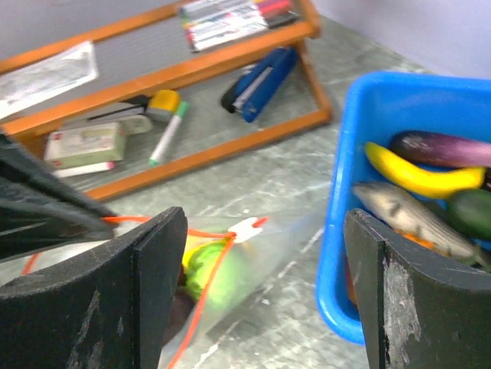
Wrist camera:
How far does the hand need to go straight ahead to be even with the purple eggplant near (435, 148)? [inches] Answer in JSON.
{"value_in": 9}
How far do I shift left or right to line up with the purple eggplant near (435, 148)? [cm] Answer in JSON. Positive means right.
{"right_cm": 21}
